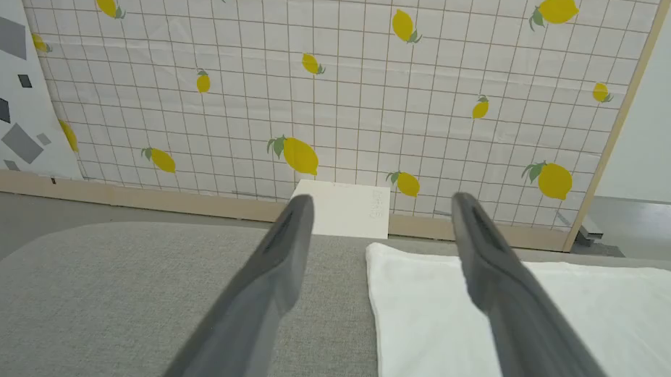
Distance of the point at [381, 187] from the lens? Looks like 87 cm.
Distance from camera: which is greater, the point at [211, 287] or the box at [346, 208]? The box at [346, 208] is further away.
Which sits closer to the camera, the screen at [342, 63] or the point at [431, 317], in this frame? That's the point at [431, 317].
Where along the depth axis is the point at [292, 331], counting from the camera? The depth is 25 cm.
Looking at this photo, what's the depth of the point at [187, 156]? Around 91 cm.
